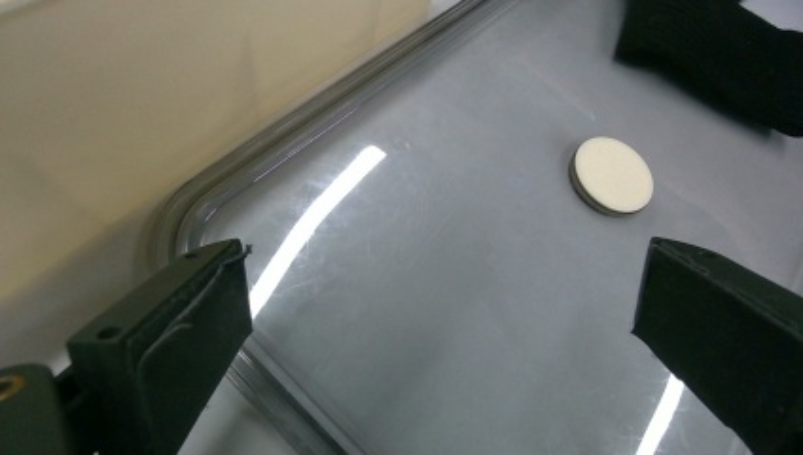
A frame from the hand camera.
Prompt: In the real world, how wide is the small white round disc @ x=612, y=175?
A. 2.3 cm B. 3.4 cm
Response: B

